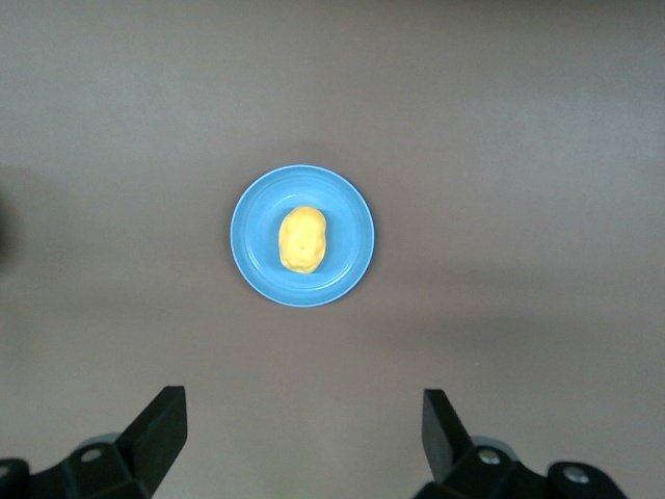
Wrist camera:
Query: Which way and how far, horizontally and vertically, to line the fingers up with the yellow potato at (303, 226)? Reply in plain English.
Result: It needs 26 mm to the left and 50 mm up.
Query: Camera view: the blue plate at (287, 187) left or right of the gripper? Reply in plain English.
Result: Hmm, left.
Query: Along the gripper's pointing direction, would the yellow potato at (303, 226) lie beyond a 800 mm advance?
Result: no
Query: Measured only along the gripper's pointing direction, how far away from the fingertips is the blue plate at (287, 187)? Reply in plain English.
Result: About 410 mm along the axis.
